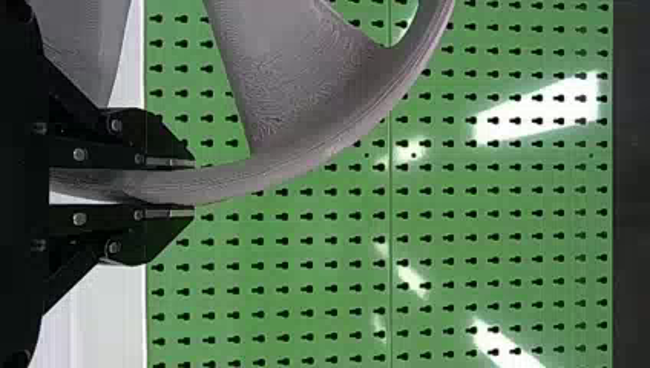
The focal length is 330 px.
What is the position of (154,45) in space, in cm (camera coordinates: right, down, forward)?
(-34.6, -28.5, 65.8)

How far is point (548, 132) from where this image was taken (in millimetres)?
710

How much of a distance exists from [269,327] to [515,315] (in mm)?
525

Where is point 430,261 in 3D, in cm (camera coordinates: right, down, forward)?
(21.9, 15.8, 70.1)

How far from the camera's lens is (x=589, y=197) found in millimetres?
716

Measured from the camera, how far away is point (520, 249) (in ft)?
2.319

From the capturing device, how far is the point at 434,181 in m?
0.695

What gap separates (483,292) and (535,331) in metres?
0.147

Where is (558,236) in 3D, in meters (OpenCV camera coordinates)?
(0.507, 0.109, 0.716)

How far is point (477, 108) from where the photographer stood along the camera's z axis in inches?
27.55

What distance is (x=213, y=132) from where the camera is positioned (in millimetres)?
665

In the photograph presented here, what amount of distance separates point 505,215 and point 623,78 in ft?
1.656

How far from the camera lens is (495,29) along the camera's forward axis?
2.324ft

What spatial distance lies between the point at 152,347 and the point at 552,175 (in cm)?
90.9

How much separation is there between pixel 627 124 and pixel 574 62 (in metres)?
0.275

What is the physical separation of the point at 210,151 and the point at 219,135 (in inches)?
1.41

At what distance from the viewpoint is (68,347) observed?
448 millimetres

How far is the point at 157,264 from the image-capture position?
659 millimetres
